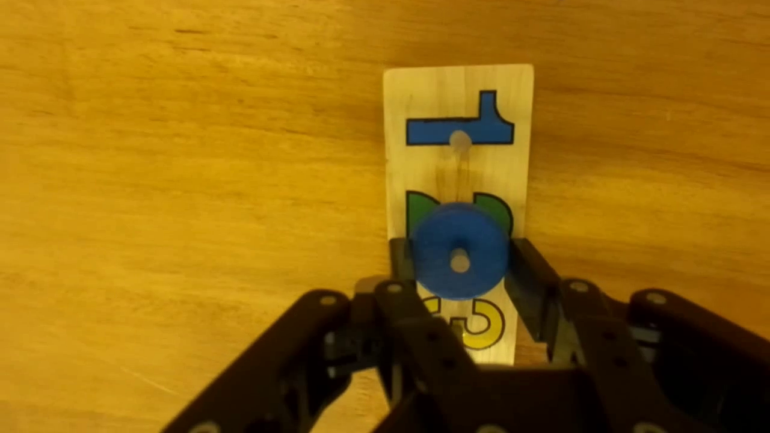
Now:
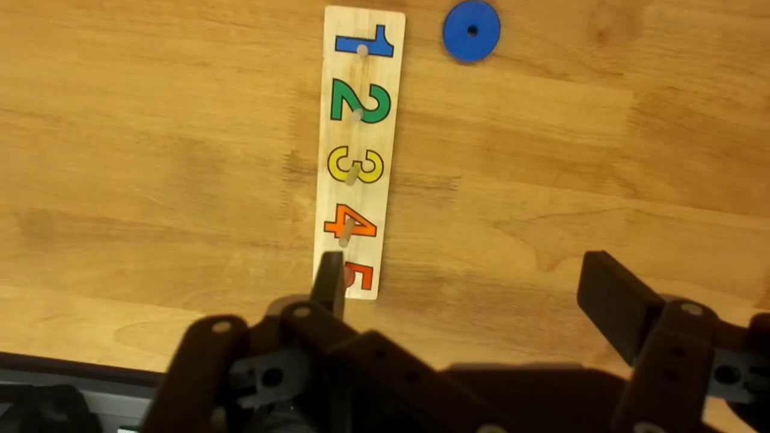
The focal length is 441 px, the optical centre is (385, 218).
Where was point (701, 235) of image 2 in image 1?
out of view
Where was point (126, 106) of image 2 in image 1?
[99, 254]
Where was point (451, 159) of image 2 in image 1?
hidden
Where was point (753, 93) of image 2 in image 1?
out of view
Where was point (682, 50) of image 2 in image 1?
out of view
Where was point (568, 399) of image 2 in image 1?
on the gripper
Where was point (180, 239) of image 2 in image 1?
hidden
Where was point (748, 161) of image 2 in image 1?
out of view
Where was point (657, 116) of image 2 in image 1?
out of view
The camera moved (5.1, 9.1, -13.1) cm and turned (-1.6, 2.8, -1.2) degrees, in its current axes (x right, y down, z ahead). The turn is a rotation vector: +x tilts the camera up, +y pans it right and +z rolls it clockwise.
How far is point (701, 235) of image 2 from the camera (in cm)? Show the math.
Match in image 1: out of view, so can't triangulate
Estimated depth ~ 34.5 cm
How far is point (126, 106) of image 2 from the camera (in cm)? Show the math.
Match in image 1: (99, 254)
Lens distortion: small
Without the rotation = (99, 254) rotated by (1.6, -2.8, 1.2) degrees = (67, 236)
Shift in y = 236 - 106 = 130 px
Pixels from centre = 236 - 218 = 18 px
Depth = (focal length * move down - pixels from centre * move ahead) / shift = (441 * 9.1 - 18 * (-13.1)) / 130 = (4013.1 - (-235.8)) / 130 = 4248.9 / 130 = 32.7 cm
